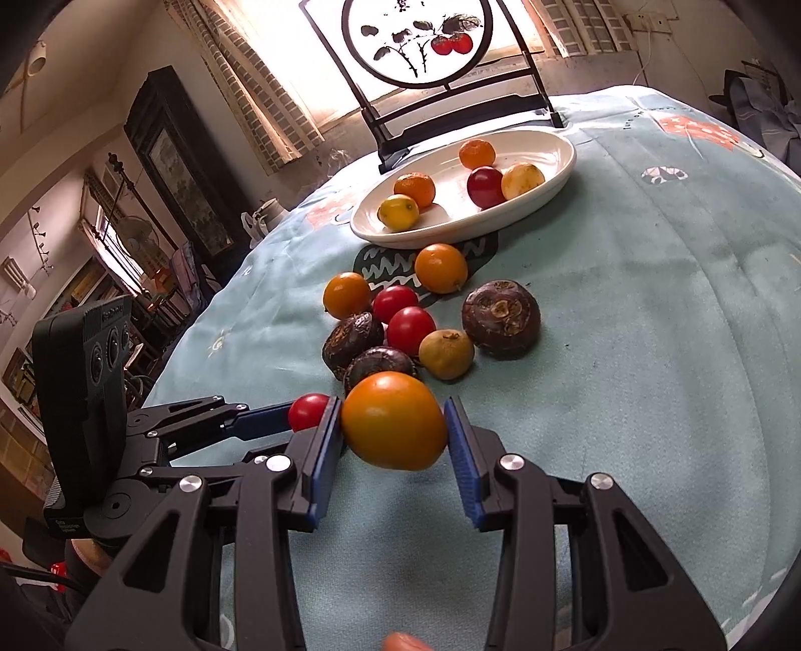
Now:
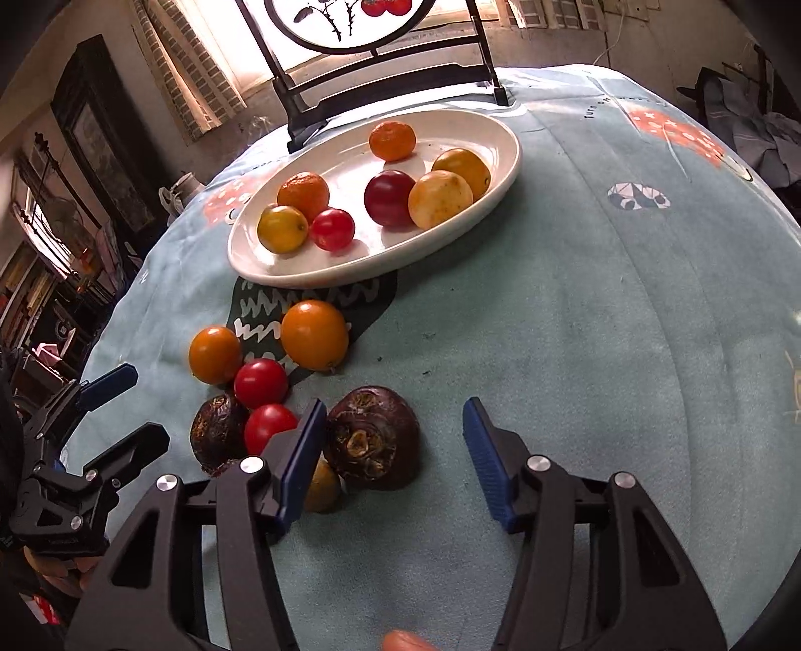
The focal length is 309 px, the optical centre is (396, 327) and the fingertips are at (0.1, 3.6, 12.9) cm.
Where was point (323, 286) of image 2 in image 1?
[443, 240]
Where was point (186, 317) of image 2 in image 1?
[303, 288]
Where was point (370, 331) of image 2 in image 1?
[481, 270]
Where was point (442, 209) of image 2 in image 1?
[527, 185]
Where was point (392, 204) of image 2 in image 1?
[489, 189]
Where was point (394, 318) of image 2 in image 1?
[499, 261]
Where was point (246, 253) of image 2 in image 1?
[369, 229]
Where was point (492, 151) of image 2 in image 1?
[554, 155]
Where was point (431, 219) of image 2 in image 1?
[520, 193]
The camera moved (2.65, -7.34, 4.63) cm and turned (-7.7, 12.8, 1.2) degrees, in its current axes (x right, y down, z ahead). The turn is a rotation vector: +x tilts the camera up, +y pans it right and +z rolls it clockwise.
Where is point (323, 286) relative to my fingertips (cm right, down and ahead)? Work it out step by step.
Same point in image 1: (443, 240)
Lens distortion: small
Corrected for the turn = (443, 240) rotated by (7.7, -12.8, -1.2) degrees = (372, 194)
Parallax in y = 194 - 286 = -92 px
Pixels from centre = 194 - 327 = -133 px
Depth = (focal length * move down - pixels from centre * move ahead) / parallax = (309 * (-7.34) - (-133) * 4.63) / (-92) = (-2268.06 - (-615.79)) / (-92) = -1652.27 / (-92) = 18.0 cm
Right of the camera ~ -4.4 cm
Down from the camera ~ -2.4 cm
From the fingertips = (right, down, depth) - fingertips = (-4.4, -2.4, 18.0) - (0.1, 3.6, 12.9) = (-4.5, -6.0, 5.1) cm
Between the fingers? no
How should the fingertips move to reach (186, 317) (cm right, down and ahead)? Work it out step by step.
Same point in image 1: (303, 288)
Lens distortion: large, but it has little effect on this depth
Corrected for the turn = (303, 288) rotated by (7.7, -12.8, -1.2) degrees = (215, 241)
Parallax in y = 241 - 317 = -76 px
Pixels from centre = 241 - 327 = -86 px
Depth = (focal length * move down - pixels from centre * move ahead) / parallax = (309 * (-7.34) - (-86) * 4.63) / (-76) = (-2268.06 - (-398.18)) / (-76) = -1869.88 / (-76) = 24.6 cm
Right of the camera ~ -20.1 cm
Down from the camera ~ -0.9 cm
From the fingertips = (right, down, depth) - fingertips = (-20.1, -0.9, 24.6) - (0.1, 3.6, 12.9) = (-20.2, -4.5, 11.7) cm
Between the fingers? no
